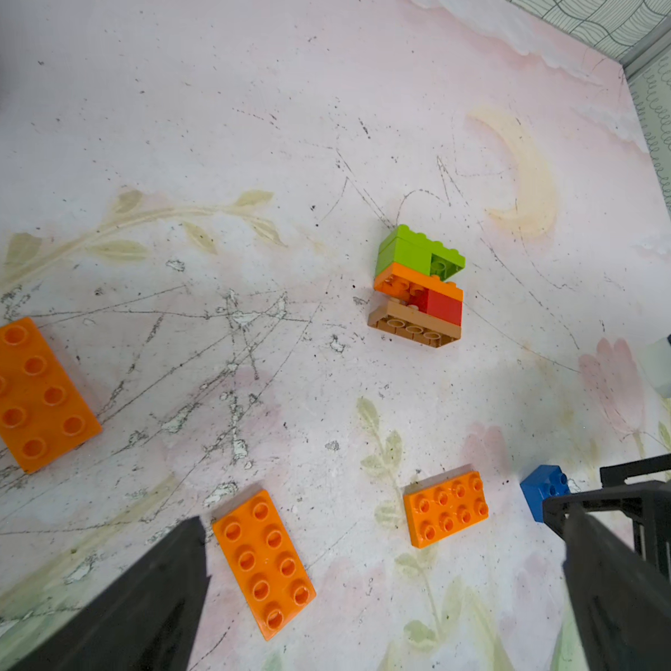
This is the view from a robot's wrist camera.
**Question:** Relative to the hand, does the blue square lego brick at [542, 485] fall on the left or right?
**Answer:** right

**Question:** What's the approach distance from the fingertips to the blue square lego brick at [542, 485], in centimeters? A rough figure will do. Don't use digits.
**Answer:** sixteen centimetres

